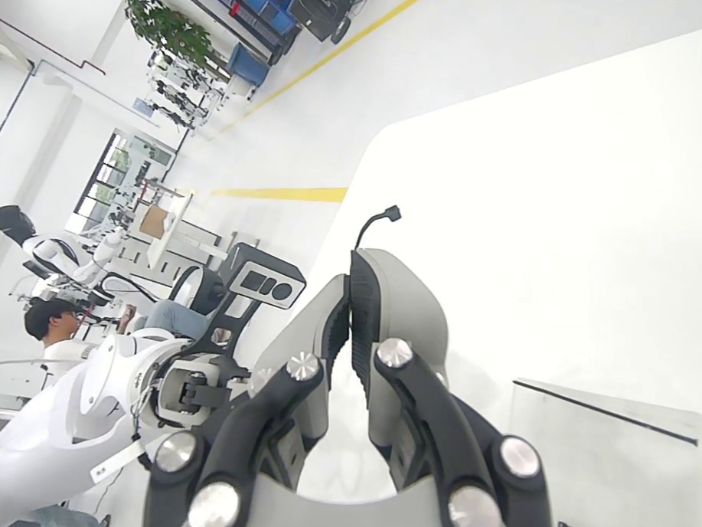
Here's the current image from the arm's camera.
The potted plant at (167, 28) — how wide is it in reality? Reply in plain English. Width-wise, the potted plant at (167, 28) comes in at 0.56 m.
